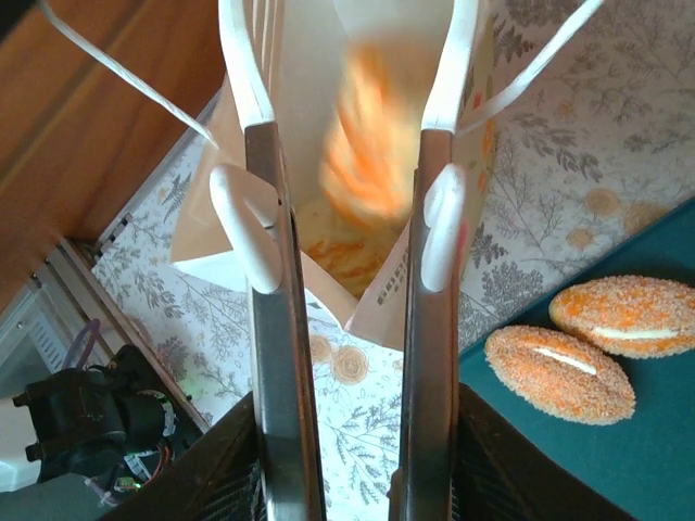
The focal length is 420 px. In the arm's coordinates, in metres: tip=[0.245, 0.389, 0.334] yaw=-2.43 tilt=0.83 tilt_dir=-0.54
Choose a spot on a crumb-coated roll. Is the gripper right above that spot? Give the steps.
Crumb-coated roll: pixel (554, 369)
Going straight down, the gripper lands at: (357, 405)
Error right in the image ≈ 0.068 m
Error up in the image ≈ 0.022 m
Image right, in the arm's axes = (cos(yaw), sin(yaw)) = (cos(-2.43), sin(-2.43)) = (-0.757, -0.653)
Image up, in the arm's axes = (-sin(yaw), cos(yaw)) = (0.653, -0.757)
Move = error right · image right + error up · image up = 0.068 · (-0.757, -0.653) + 0.022 · (0.653, -0.757) = (-0.037, -0.061) m
Target = tip + move = (0.245, 0.389) + (-0.037, -0.061) = (0.208, 0.328) m
Length of the move = √((-0.037)² + (-0.061)²) = 0.071 m
Lined up (within 0.02 m)? 0.071 ≥ 0.02, so no
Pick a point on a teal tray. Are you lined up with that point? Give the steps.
Teal tray: pixel (637, 460)
Going straight down, the gripper lands at: (357, 405)
Error right in the image ≈ 0.123 m
Error up in the image ≈ -0.046 m
Image right, in the arm's axes = (cos(yaw), sin(yaw)) = (cos(-2.43), sin(-2.43)) = (-0.757, -0.653)
Image up, in the arm's axes = (-sin(yaw), cos(yaw)) = (0.653, -0.757)
Move = error right · image right + error up · image up = 0.123 · (-0.757, -0.653) + (-0.046) · (0.653, -0.757) = (-0.123, -0.045) m
Target = tip + move = (0.245, 0.389) + (-0.123, -0.045) = (0.122, 0.344) m
Length of the move = √((-0.123)² + (-0.045)²) = 0.131 m
Lined up (within 0.02 m)? 0.131 ≥ 0.02, so no
